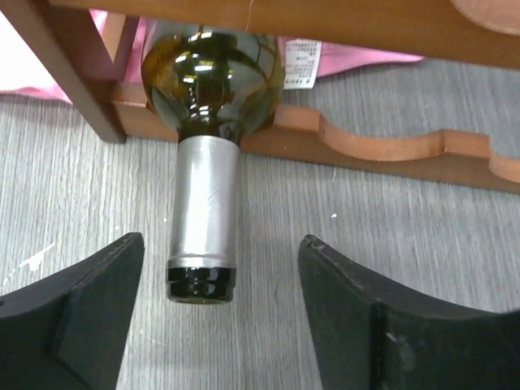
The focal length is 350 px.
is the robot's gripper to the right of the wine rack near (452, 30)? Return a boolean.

false

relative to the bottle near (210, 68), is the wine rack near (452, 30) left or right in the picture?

right

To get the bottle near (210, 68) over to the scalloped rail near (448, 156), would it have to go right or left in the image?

right

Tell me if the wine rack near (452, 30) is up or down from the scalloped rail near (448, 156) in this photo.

up

